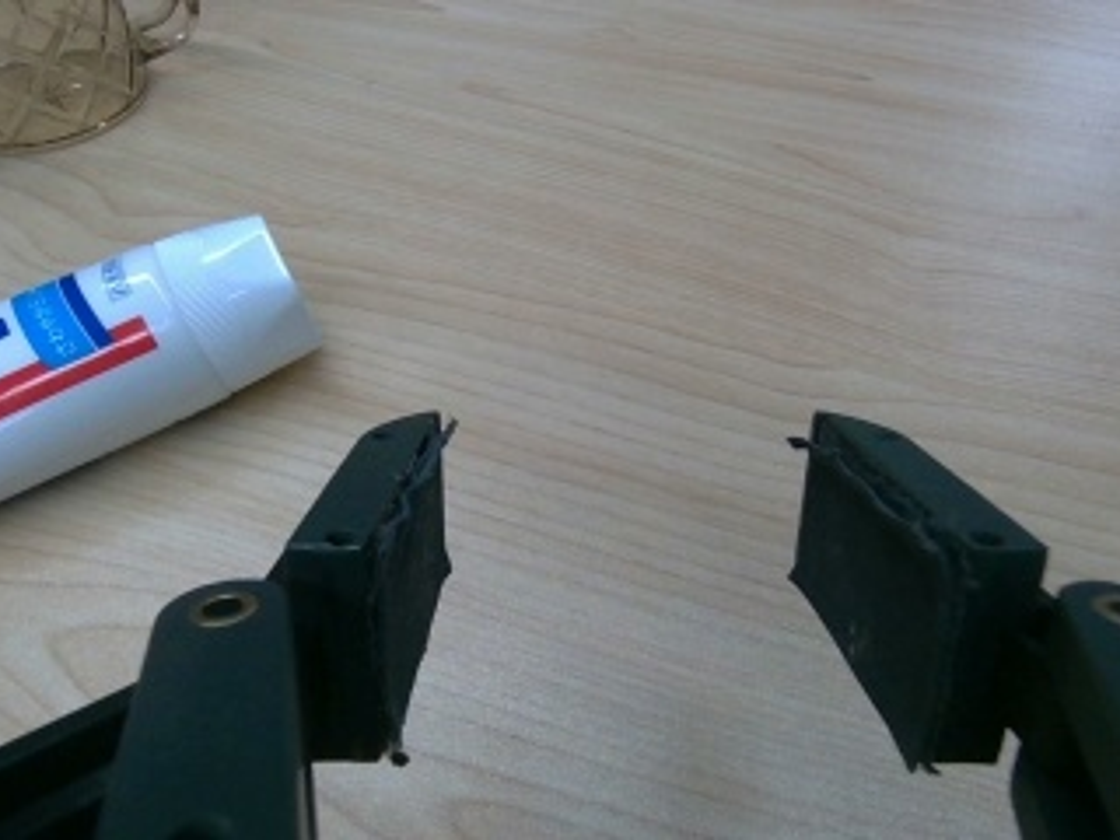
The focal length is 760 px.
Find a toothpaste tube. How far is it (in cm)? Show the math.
Pixel: (36, 383)
Edges: (0, 302), (73, 465)
Span in the image = √((73 − 0)² + (465 − 302)²) = 179 px
True span ≈ 3.9 cm
Distance = focal length × true span / span in the image = 760 × 3.9 / 179 = 16.6 cm
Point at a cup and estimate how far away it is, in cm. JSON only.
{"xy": [26, 68], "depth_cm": 24.4}
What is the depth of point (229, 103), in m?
0.278
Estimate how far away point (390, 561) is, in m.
0.073
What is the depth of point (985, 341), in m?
0.204
